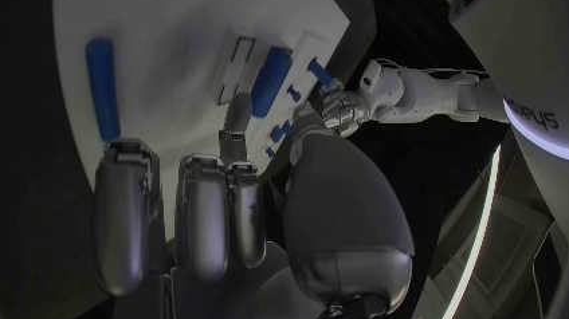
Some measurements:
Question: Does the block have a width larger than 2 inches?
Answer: No

